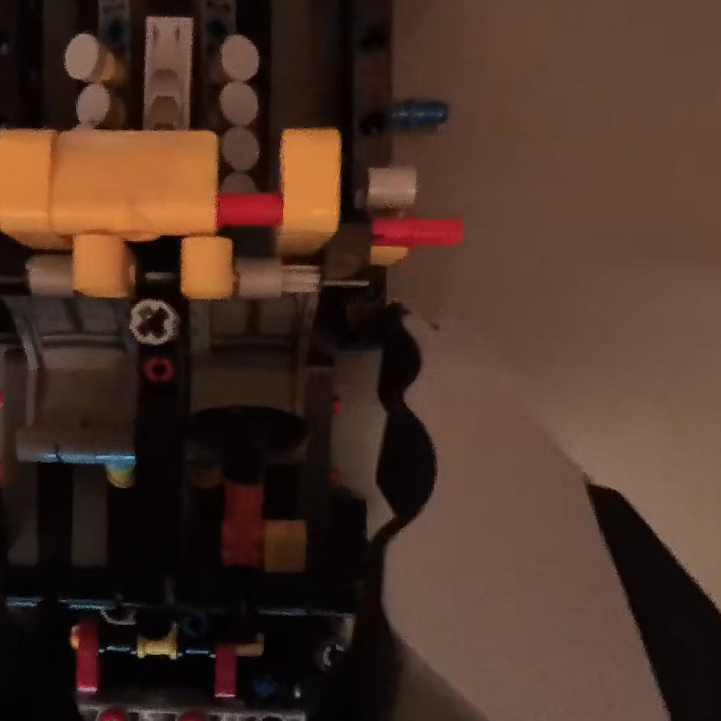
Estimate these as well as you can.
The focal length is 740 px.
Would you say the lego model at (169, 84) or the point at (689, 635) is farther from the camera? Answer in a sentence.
Between the lego model at (169, 84) and the point at (689, 635), the object deeper in the scene is the lego model at (169, 84).

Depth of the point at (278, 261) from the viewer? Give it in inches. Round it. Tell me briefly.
The point at (278, 261) sits 5 inches from the camera.

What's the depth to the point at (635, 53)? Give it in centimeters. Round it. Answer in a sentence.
From where the picture was taken, the point at (635, 53) is about 18 centimeters away.

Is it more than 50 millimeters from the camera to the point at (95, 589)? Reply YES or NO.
YES

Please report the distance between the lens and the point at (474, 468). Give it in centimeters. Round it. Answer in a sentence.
From where the picture was taken, the point at (474, 468) is about 10 centimeters away.

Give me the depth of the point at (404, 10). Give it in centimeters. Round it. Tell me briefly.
The point at (404, 10) sits 17 centimeters from the camera.

